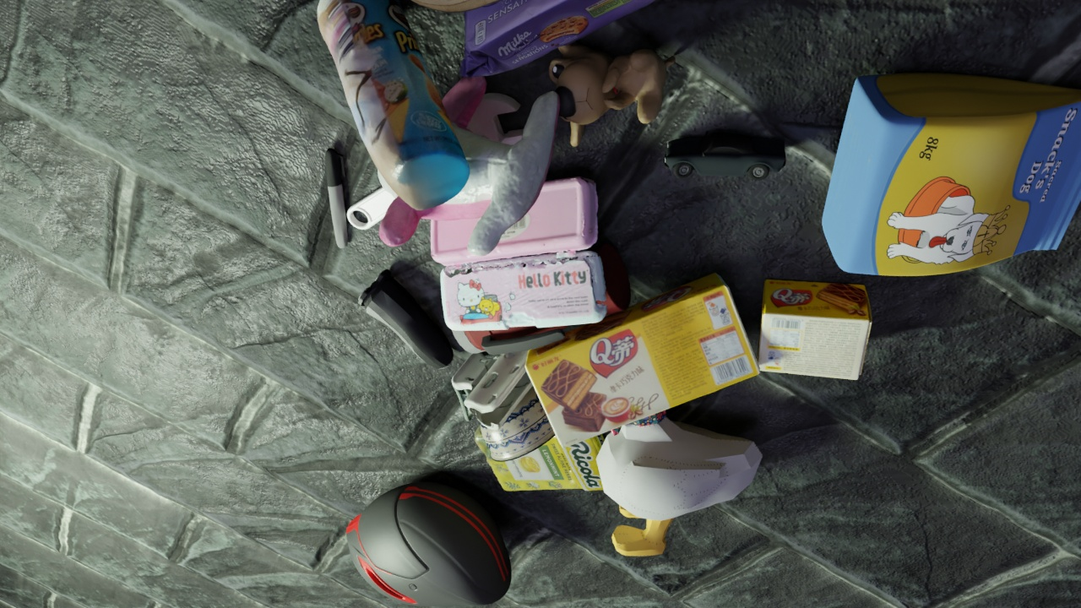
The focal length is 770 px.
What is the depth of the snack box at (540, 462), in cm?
108.6
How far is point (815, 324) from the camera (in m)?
0.79
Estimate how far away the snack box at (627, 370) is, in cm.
84.7
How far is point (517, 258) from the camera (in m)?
0.80
